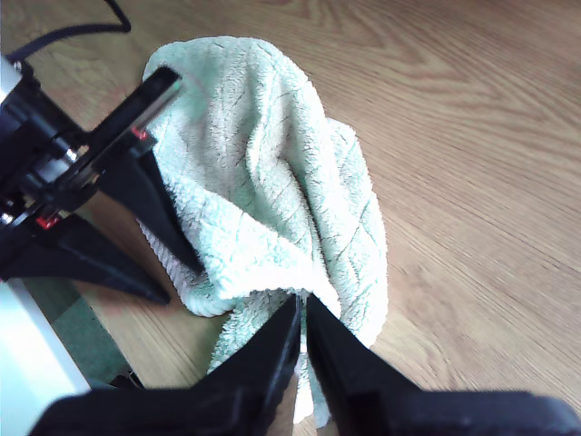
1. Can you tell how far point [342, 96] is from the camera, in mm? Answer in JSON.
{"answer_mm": 299}
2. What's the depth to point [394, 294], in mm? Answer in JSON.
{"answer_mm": 228}
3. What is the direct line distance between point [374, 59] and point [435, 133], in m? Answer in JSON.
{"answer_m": 0.082}
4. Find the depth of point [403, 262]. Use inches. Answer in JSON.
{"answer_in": 9.3}
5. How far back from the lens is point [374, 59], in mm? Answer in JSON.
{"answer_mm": 309}
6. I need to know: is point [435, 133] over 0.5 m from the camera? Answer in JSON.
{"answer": false}
